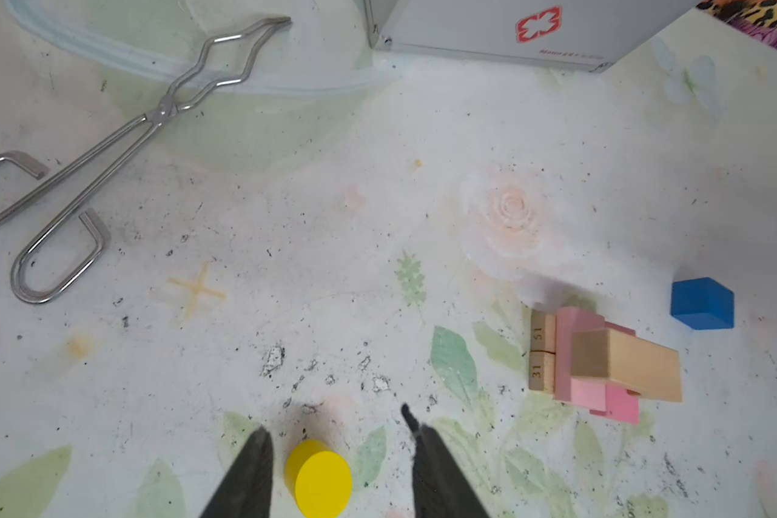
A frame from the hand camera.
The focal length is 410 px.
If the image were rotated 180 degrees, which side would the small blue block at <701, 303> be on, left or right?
left
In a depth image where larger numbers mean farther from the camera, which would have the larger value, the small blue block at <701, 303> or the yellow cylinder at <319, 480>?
the small blue block
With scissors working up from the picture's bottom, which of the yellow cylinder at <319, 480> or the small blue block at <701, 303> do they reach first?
the yellow cylinder
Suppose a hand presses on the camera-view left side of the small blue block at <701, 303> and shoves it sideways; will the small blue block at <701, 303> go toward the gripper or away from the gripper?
away from the gripper
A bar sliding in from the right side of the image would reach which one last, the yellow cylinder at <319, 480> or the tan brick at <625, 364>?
the yellow cylinder
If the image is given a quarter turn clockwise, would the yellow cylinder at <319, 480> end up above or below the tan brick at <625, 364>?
above
